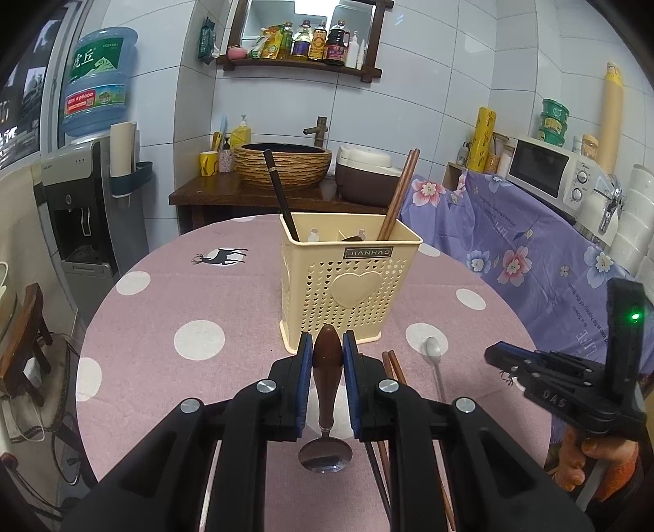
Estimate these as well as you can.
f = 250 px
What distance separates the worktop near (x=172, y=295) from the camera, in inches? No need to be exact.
roughly 14 inches
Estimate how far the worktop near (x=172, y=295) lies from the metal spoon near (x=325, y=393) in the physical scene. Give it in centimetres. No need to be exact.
roughly 34 centimetres
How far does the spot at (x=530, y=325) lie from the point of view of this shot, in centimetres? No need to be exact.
roughly 63 centimetres
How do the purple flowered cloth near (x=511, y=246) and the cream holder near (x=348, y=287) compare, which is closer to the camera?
the cream holder
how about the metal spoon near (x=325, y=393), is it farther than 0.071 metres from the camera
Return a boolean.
true
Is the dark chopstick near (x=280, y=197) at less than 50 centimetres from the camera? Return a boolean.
true
